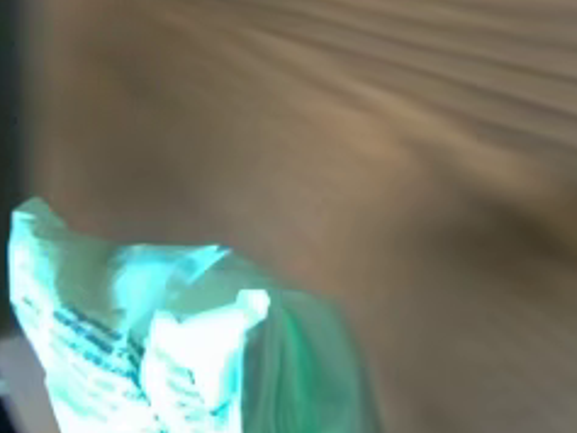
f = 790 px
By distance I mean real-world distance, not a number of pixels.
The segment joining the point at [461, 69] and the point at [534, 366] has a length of 6.2 cm.
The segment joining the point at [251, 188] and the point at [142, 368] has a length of 13.3 cm.
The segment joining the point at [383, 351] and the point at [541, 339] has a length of 5.2 cm.
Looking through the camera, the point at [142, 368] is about 11.3 cm away.
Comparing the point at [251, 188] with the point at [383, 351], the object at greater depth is the point at [251, 188].
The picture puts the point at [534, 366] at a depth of 15.7 cm.
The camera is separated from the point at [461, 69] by 16.2 cm.
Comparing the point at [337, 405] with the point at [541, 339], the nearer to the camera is the point at [337, 405].
